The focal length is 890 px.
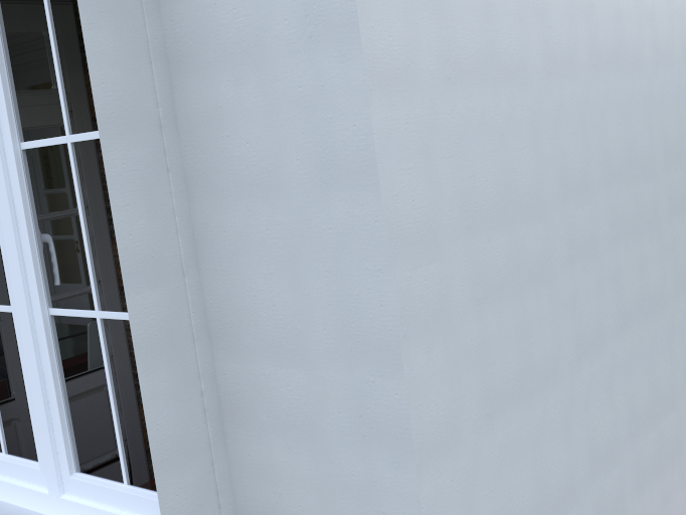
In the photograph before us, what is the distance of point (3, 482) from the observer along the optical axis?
3.33 metres

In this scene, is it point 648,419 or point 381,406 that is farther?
point 648,419

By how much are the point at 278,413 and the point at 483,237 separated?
0.75 metres

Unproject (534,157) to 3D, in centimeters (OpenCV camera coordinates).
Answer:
(59, -31, 270)

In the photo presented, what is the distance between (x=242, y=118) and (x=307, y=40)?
31cm

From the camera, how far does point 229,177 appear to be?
245cm

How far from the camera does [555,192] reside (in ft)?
9.22

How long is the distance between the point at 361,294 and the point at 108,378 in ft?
3.39

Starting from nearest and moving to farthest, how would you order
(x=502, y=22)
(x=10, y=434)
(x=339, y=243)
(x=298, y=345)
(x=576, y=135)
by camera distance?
(x=339, y=243)
(x=298, y=345)
(x=502, y=22)
(x=576, y=135)
(x=10, y=434)

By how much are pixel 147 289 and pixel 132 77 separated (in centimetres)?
58

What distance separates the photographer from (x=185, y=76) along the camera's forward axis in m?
2.48

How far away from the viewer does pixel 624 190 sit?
3.22 metres

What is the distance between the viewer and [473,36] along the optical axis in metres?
2.44

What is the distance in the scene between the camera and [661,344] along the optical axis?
348 centimetres

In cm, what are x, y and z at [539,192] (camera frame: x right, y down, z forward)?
(61, -20, 273)

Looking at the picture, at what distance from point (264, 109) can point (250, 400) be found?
2.75ft

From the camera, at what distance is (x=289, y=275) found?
2.38 metres

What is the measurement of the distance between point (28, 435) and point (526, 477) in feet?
9.72

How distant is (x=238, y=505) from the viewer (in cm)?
271

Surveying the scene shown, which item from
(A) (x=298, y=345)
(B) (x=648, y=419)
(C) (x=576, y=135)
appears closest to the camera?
(A) (x=298, y=345)

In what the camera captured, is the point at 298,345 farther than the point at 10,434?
No

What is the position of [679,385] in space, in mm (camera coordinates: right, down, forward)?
(1376, 525, 3622)
